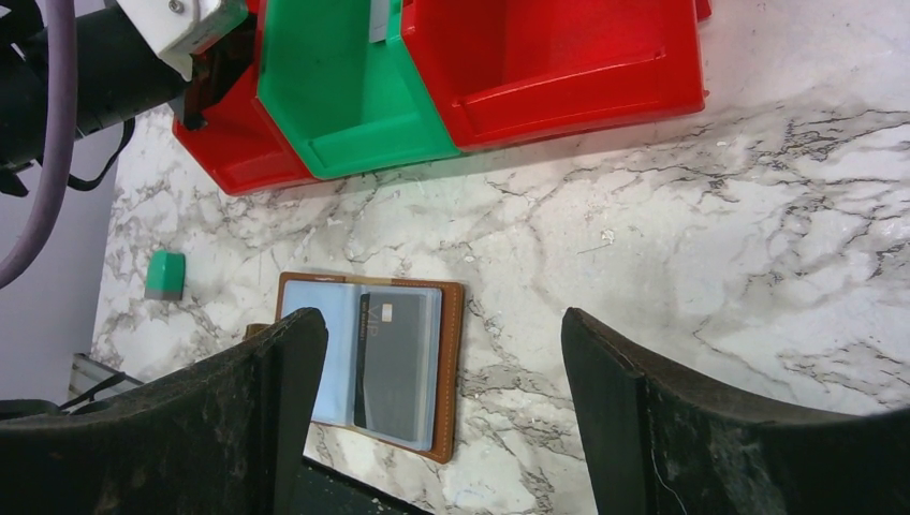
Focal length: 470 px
Q: Quick question, how long is the grey credit card at (x=390, y=392)? A rough figure will do. Answer in a sentence.
A: Tip to tip, the grey credit card at (x=390, y=392) measures about 0.09 m.
Q: What depth does the camera see the grey credit card at (x=390, y=392) at? A rough figure will do. Answer in a sentence.
A: Seen from the camera, the grey credit card at (x=390, y=392) lies at a depth of 0.28 m.
